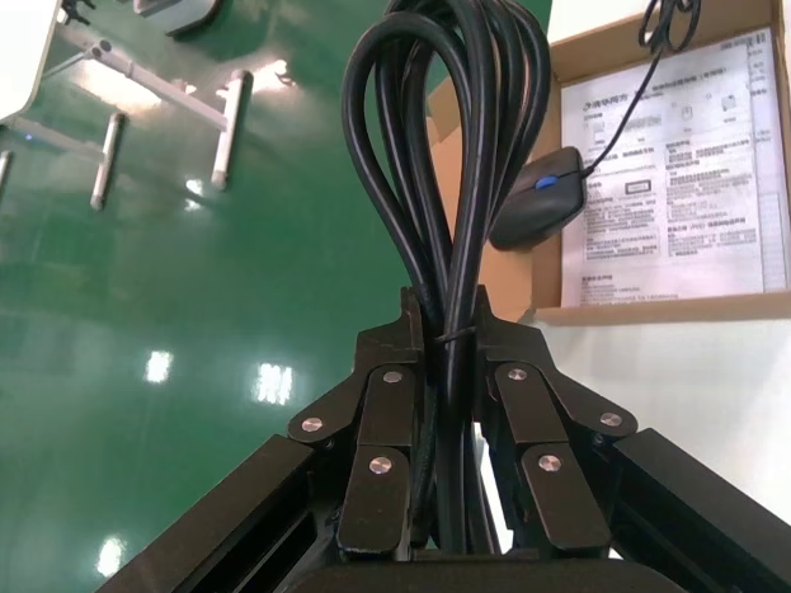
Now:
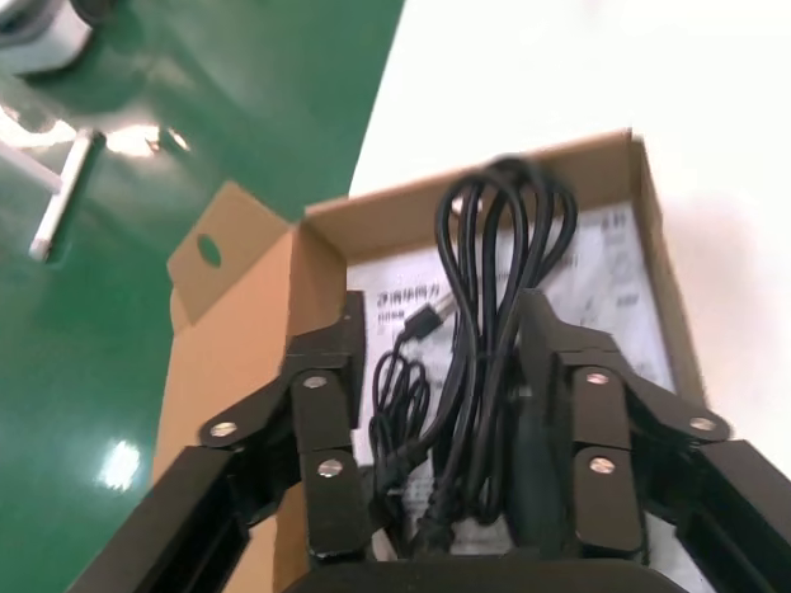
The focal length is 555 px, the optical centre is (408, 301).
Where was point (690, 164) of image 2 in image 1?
out of view
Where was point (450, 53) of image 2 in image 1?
out of view
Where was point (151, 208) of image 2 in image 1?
[302, 132]
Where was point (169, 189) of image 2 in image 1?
[312, 113]
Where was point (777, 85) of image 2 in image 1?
out of view
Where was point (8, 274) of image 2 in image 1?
[195, 205]
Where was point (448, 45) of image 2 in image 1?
out of view
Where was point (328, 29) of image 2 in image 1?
out of view
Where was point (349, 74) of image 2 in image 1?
out of view
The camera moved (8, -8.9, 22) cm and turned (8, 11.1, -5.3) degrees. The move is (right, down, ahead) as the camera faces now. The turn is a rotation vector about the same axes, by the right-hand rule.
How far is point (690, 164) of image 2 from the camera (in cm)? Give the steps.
Match in image 1: out of view, so can't triangulate
Estimated depth ≈ 28.6 cm
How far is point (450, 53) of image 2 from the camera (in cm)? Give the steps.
Match in image 1: out of view, so can't triangulate
Estimated depth ≈ 37.2 cm
